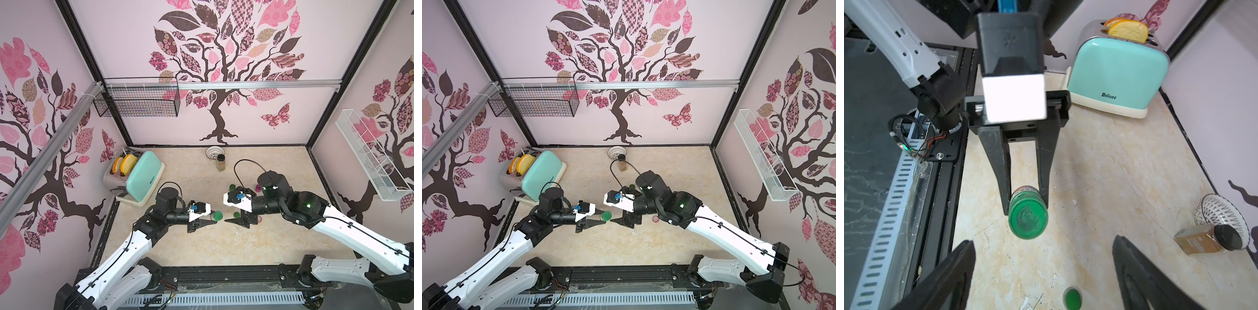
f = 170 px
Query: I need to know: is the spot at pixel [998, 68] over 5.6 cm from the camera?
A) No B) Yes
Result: B
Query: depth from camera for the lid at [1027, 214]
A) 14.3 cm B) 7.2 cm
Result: A
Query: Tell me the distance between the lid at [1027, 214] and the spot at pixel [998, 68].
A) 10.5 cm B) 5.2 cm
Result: A
